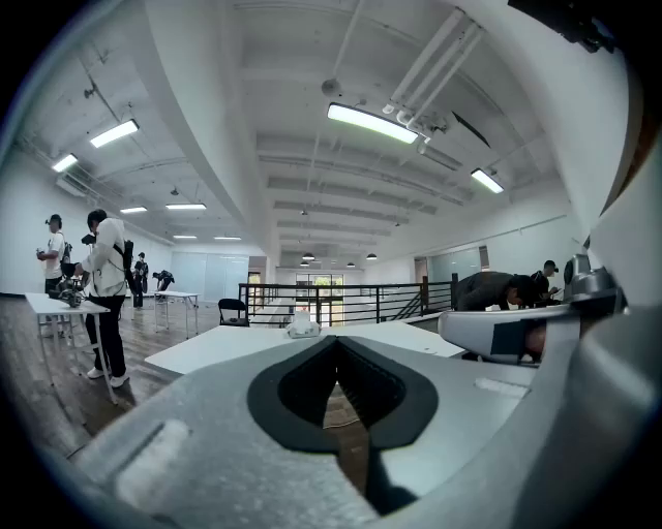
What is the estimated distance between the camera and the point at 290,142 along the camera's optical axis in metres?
2.289

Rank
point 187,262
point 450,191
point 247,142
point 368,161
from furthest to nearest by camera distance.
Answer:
point 187,262 → point 450,191 → point 368,161 → point 247,142

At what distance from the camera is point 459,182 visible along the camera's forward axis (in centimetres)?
305.6

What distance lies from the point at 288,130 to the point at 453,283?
5492 mm

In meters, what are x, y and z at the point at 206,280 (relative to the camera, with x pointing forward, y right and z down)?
(5.043, -4.865, 0.726)

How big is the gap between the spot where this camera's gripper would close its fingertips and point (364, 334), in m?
0.810

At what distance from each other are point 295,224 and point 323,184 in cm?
207.8

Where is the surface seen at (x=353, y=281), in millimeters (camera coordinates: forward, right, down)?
(6371, 844, 819)

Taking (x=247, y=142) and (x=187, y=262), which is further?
(x=187, y=262)

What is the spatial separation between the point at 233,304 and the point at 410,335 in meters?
2.300

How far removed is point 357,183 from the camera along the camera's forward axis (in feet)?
12.402

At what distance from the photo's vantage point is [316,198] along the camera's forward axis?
15.046 ft

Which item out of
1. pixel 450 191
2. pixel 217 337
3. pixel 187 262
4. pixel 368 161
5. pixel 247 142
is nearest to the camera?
pixel 217 337

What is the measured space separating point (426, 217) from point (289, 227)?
5.092 meters

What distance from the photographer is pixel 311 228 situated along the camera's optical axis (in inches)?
215.97

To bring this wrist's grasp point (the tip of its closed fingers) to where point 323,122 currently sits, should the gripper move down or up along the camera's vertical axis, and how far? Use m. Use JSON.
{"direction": "up", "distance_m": 2.219}

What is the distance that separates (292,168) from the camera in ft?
10.461

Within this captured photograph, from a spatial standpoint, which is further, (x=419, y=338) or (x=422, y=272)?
(x=422, y=272)

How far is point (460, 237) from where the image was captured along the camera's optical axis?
4.319 m

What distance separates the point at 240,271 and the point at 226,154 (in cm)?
485.2

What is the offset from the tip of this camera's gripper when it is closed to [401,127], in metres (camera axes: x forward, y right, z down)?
(1.330, 0.820, -1.668)

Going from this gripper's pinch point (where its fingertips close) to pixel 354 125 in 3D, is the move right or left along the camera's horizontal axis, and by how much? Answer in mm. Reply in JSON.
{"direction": "right", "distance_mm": 330}

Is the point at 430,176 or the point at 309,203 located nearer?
the point at 430,176

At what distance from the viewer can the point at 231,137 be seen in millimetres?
1378

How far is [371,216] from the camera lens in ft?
17.708

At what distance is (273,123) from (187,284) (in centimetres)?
620.5

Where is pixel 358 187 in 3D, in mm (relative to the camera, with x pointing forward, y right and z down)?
(3962, 692, -2013)
